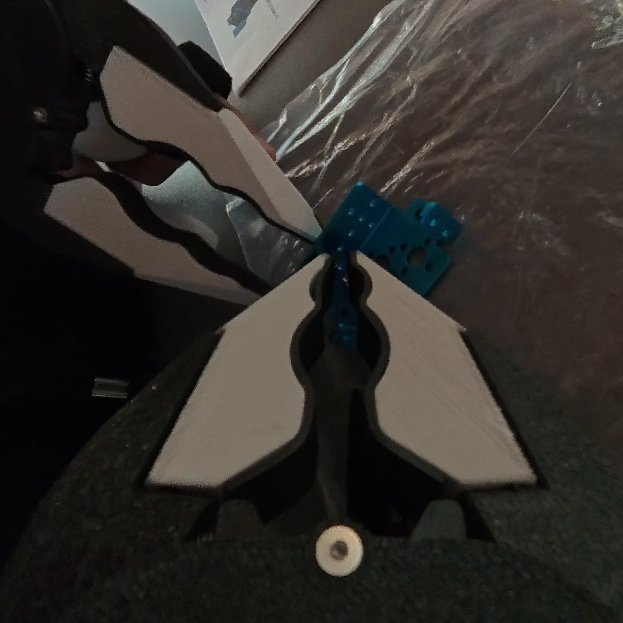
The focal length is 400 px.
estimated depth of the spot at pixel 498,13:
14cm
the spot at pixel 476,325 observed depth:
13cm
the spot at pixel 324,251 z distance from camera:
16cm
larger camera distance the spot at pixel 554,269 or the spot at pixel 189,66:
The spot at pixel 189,66
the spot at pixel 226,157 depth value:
15cm
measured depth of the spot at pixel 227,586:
5cm
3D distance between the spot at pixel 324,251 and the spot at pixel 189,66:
8cm
